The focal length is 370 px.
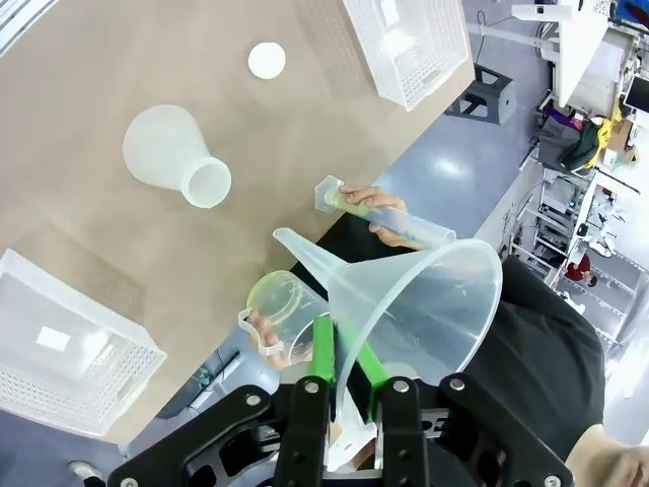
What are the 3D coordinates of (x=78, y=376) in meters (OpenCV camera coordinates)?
(-0.405, 0.213, 0.479)

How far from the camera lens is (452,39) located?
23.69 inches

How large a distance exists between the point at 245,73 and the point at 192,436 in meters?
0.479

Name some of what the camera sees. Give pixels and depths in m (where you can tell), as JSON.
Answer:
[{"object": "clear jug", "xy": [279, 305]}, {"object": "whitish conical flask", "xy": [177, 152], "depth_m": 0.329}, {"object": "white round cap", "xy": [266, 60], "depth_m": 0.460}, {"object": "white basket", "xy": [61, 346], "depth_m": 0.440}, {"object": "translucent funnel", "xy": [406, 294]}, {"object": "tilted measuring cylinder", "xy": [385, 215]}]

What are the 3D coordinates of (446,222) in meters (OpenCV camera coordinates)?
(1.067, -0.214, 3.146)

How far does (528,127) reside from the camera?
3.579 m

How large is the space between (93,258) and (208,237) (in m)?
0.180

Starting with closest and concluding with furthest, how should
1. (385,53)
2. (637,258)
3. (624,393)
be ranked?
(385,53) → (624,393) → (637,258)

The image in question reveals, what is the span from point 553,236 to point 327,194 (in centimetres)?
610.9

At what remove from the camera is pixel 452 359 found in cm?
17.2

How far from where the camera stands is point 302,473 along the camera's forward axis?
71 mm

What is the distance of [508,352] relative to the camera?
55.3 cm

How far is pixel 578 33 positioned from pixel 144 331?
2008mm

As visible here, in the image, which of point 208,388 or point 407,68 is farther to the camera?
point 208,388

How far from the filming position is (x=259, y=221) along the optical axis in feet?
1.955

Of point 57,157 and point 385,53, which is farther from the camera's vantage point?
point 385,53

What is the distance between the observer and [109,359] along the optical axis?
20.05 inches

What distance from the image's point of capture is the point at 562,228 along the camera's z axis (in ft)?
16.582
